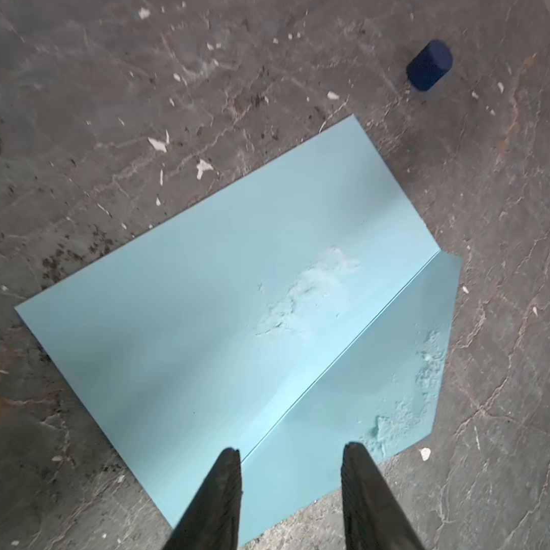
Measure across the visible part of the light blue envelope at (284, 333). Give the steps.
Real size: about 22.2 cm
Opposite edges: (108, 437), (436, 244)
Size in the image = sqrt((436 - 108)^2 + (437 - 244)^2) = 381 px
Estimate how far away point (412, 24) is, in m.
0.294
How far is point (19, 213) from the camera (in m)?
0.146
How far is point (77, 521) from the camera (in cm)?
13.3
